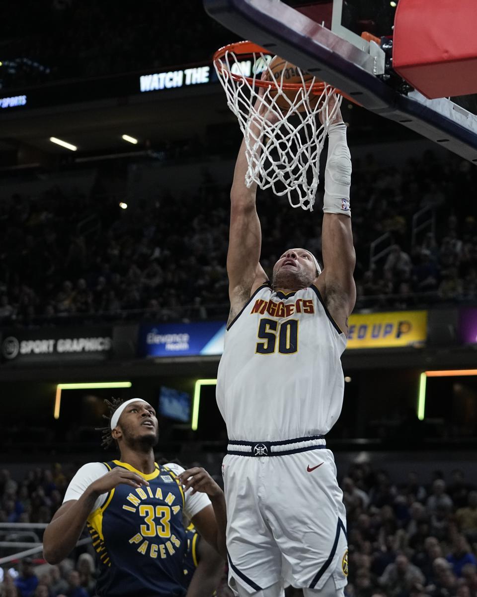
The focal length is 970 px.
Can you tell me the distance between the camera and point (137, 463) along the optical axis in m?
4.87

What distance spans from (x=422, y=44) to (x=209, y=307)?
1474cm

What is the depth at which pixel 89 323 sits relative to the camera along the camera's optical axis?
20.2 metres

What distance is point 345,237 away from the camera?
4277mm

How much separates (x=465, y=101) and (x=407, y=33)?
1.81 feet

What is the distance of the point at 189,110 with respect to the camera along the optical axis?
25.0 metres

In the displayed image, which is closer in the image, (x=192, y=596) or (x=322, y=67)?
(x=322, y=67)

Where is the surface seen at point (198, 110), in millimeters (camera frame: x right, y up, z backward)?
(-1032, 4850, -24953)

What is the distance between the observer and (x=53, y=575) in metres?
11.3

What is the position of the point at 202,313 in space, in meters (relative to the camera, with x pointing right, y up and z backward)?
(-0.69, -0.29, -18.67)

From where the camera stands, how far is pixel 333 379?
418 centimetres

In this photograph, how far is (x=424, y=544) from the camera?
39.2ft

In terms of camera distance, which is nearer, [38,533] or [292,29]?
[292,29]

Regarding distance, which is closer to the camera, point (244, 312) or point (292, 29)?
point (292, 29)

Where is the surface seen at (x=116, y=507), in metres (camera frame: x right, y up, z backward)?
(-0.59, -1.01, -4.71)

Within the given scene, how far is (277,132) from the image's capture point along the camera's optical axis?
4715mm

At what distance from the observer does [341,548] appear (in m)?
3.98

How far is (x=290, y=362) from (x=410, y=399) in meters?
17.4

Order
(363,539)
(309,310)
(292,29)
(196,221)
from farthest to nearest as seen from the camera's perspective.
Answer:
(196,221) > (363,539) > (309,310) > (292,29)

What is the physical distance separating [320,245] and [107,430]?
13665 mm

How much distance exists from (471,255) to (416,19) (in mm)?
13303

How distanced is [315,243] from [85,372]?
7.04 meters

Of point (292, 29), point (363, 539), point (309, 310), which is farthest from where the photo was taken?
point (363, 539)
